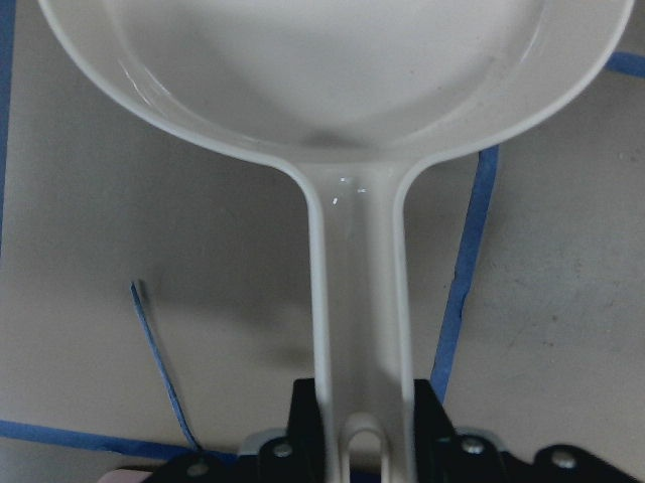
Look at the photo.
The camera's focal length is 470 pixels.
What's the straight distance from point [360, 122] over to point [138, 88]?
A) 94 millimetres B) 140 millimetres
A)

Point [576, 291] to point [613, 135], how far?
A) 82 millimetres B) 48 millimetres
A)

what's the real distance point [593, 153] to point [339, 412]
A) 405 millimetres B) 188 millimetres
B)

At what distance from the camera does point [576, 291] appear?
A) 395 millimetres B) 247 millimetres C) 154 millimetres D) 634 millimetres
B)

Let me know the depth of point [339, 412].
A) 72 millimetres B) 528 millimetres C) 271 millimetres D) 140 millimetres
D)

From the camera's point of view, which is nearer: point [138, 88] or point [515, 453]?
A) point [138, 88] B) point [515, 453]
A)

